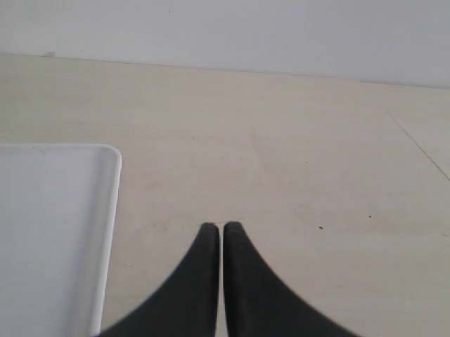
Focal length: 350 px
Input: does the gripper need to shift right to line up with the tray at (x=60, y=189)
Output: No.
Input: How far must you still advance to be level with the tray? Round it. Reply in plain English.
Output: Ignoring sideways offset, the tray is ahead of the fingertips along the gripper's axis by 23 cm.
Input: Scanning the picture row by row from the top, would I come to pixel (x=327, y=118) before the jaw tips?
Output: Yes.
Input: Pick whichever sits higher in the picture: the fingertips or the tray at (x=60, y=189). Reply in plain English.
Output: In the picture, the tray at (x=60, y=189) appears higher than the fingertips.
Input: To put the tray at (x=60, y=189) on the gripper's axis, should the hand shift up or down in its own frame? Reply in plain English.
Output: In the end effector's frame, pointing straight at the tray at (x=60, y=189) requires the gripper to move down.
